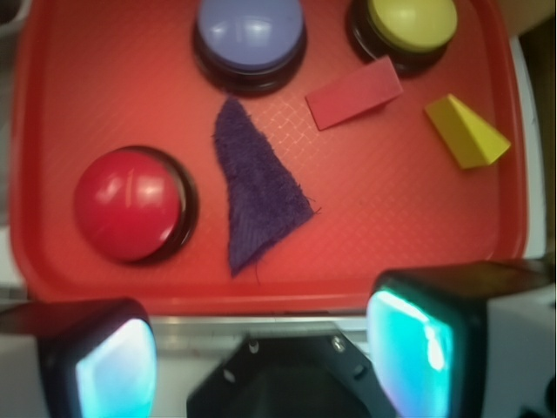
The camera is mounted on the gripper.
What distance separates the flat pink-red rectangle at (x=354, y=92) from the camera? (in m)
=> 0.211 meters
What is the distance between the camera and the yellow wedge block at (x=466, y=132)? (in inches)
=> 8.1 inches
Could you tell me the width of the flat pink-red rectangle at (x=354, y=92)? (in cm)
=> 3.0 centimeters
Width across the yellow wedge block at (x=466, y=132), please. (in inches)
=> 1.3 inches
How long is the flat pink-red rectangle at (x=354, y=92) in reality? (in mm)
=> 67 millimeters
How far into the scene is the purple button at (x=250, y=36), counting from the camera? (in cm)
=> 18.8 centimeters
